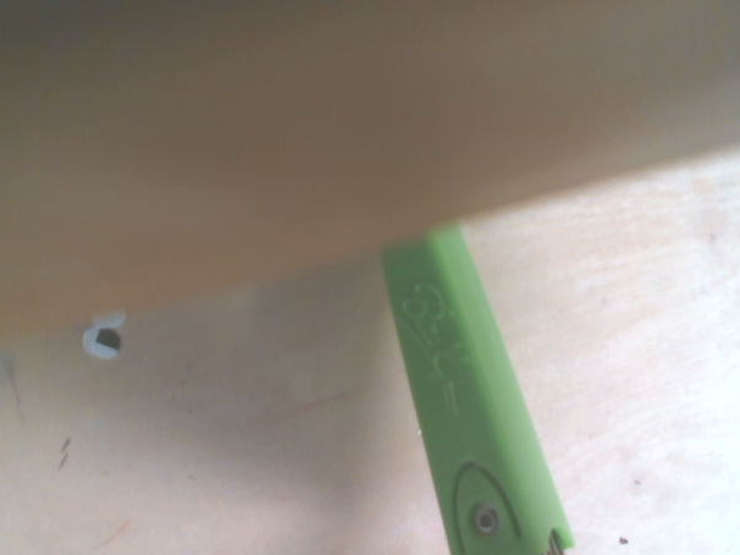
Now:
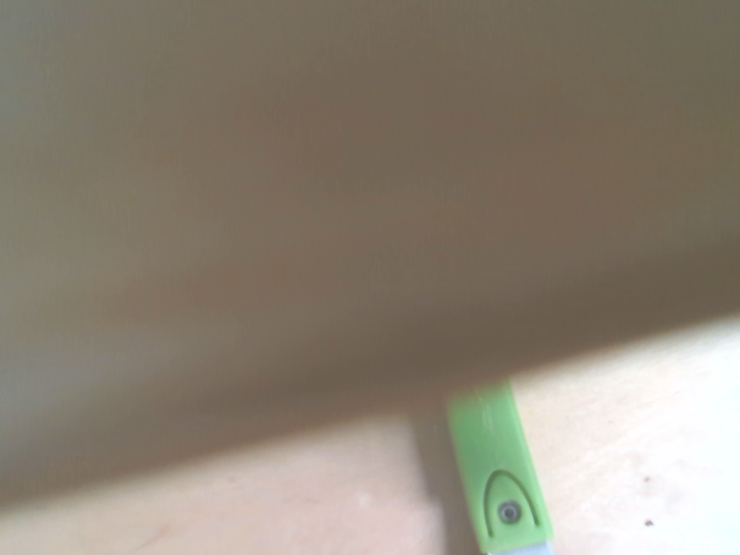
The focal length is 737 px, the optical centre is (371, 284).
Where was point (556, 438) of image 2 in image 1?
[539, 431]
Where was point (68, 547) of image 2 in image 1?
[23, 545]
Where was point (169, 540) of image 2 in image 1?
[127, 539]
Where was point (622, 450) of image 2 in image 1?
[609, 444]
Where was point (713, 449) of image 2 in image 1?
[708, 443]
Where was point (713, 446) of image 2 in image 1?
[708, 441]
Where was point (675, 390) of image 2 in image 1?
[667, 381]
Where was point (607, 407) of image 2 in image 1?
[594, 399]
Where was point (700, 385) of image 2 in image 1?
[694, 375]
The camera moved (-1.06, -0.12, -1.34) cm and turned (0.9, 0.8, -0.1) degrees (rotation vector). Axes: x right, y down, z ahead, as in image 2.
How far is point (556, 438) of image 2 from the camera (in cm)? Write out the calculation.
Match in image 1: (539, 431)
Lens distortion: small
With the camera's turn undone = (539, 431) rotated by (-0.9, -0.8, 0.1) degrees = (528, 443)
Disparity in x = 528 - 556 = -28 px
Pixels from centre = 528 - 371 = 157 px
Depth = (focal length × move right - pixels from centre × move ahead) / disparity = (737 × (-1.06) - 157 × (-1.34)) / (-28) = (-781.22 - (-210.38)) / (-28) = -570.84 / (-28) = 20.4 cm
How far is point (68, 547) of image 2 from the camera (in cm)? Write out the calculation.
Match in image 1: (23, 545)
Lens distortion: small
With the camera's turn undone = (23, 545) rotated by (-0.9, -0.8, 0.1) degrees = (8, 559)
Disparity in x = 8 - 68 = -60 px
Pixels from centre = 8 - 371 = -363 px
Depth = (focal length × move right - pixels from centre × move ahead) / disparity = (737 × (-1.06) - (-363) × (-1.34)) / (-60) = (-781.22 - 486.42) / (-60) = -1267.64 / (-60) = 21.1 cm
